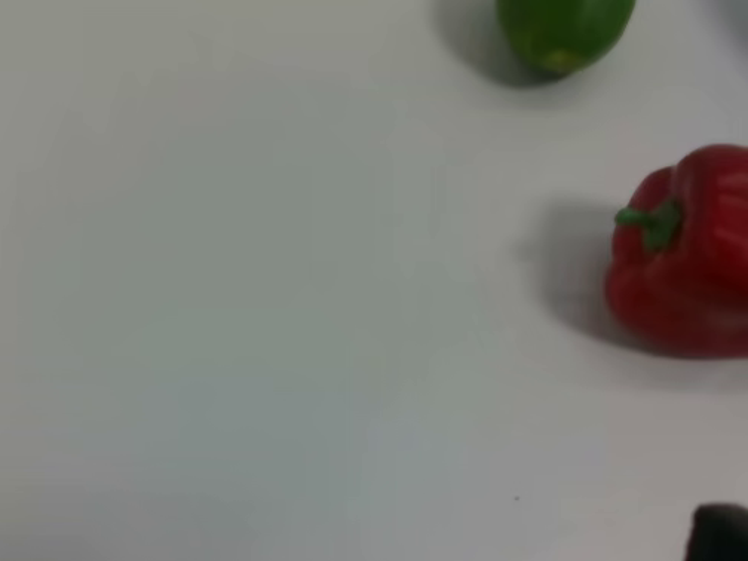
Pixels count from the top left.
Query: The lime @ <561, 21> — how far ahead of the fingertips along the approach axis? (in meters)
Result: 0.349 meters
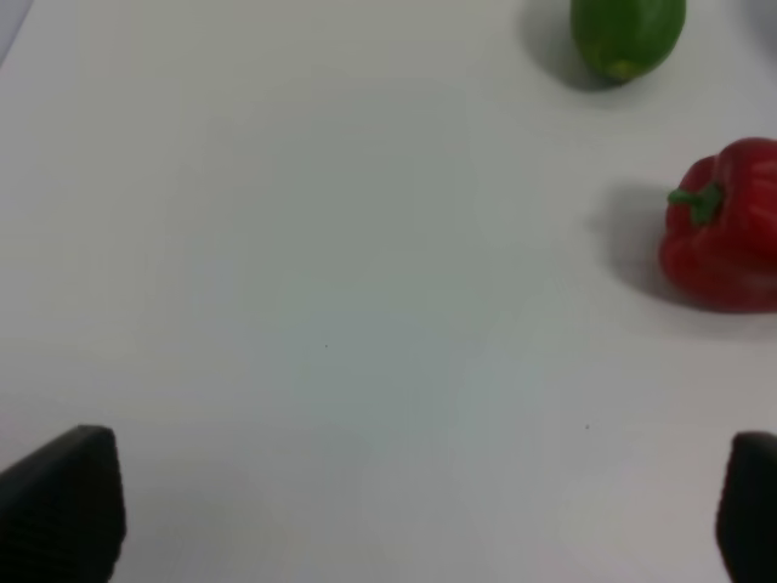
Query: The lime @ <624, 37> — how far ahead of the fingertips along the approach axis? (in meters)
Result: 0.349 meters
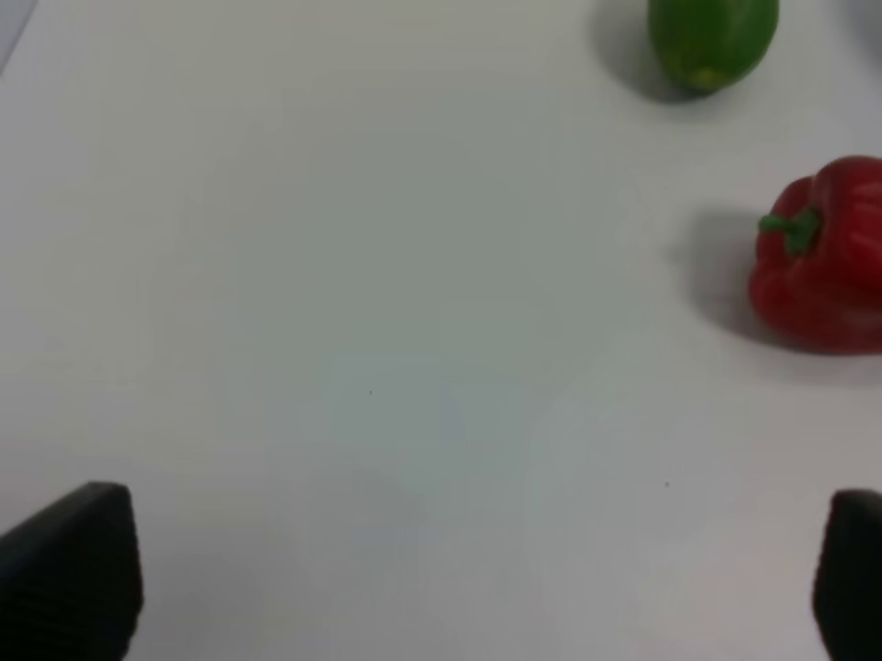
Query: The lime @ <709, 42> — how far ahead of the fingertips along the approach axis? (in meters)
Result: 0.349 meters
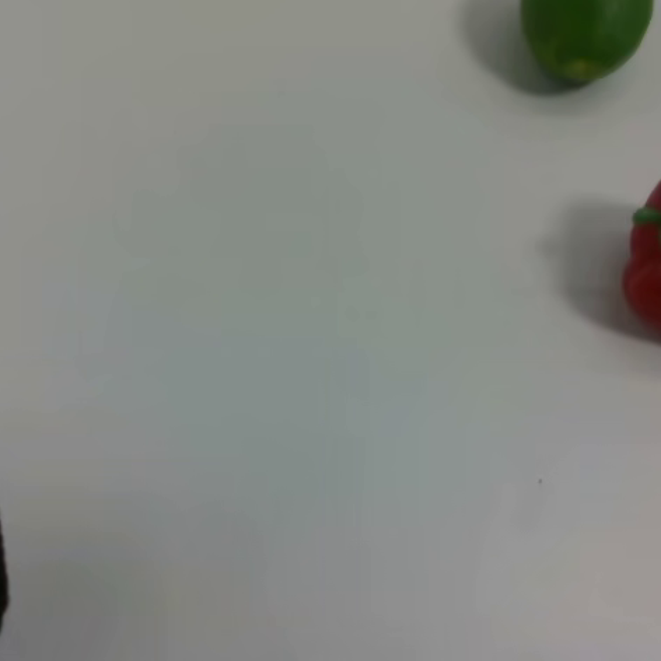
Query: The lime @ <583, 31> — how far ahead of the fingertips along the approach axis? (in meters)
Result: 0.350 meters
